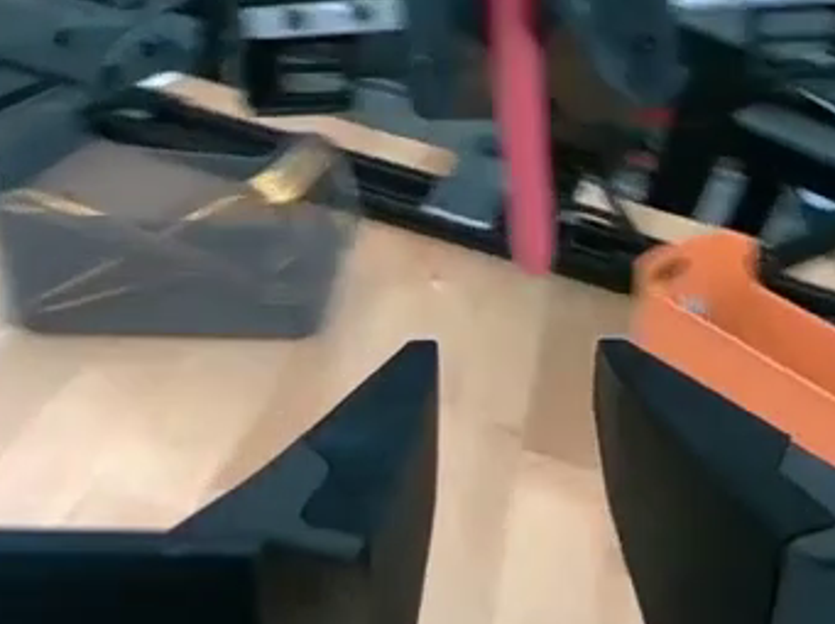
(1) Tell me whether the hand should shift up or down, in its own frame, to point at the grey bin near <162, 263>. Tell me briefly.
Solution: Move the gripper down.
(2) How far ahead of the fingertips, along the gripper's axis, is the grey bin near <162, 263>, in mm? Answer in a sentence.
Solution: The gripper's remaining advance to be level with the grey bin near <162, 263> is 303 mm.
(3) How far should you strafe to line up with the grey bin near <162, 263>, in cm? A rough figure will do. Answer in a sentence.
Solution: The lateral offset of the grey bin near <162, 263> from the gripper fingertips is 16 cm left.
